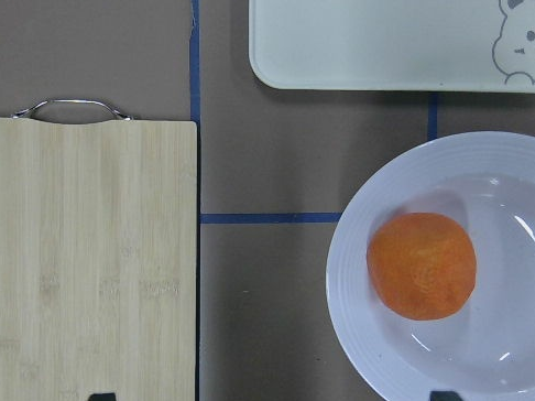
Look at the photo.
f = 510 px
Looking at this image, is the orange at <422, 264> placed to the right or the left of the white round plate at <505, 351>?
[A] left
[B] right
[A] left
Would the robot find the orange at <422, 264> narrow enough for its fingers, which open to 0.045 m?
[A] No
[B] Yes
[A] No
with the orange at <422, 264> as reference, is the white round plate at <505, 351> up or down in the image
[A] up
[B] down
[B] down
